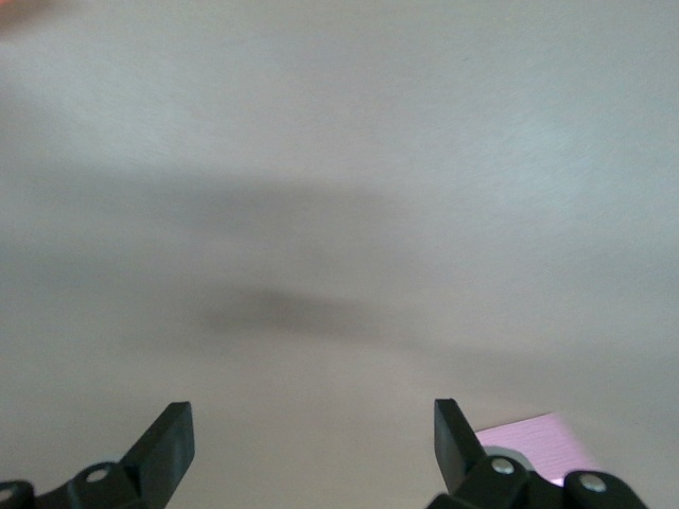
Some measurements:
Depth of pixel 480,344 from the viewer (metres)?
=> 0.284
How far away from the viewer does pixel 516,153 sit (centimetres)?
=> 25.8
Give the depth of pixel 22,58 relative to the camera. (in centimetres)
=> 28.1
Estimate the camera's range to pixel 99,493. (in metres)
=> 0.096
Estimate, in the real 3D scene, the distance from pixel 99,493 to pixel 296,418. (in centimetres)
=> 22.6
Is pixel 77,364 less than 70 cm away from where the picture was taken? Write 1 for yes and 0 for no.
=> 1
